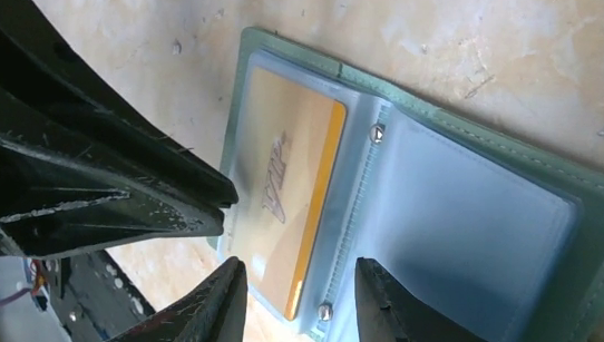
Prompt: how much deeper in the frame is the point at column 244, row 253 than the point at column 552, row 104
Give it in inches. Format: JSON
Response: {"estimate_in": 3.4}

Prompt: Estimate depth: the point at column 91, row 159. Give it in inches. Format: JSON
Response: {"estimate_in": 6.3}

Prompt: Need to know the nearer one: the point at column 122, row 113 or the point at column 494, row 173. Format: JSON
Response: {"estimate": "point at column 494, row 173"}

Prompt: Determine the distance from the point at column 122, row 113 to the point at column 552, row 104. Give it in inches. Format: JSON
Response: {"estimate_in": 5.5}

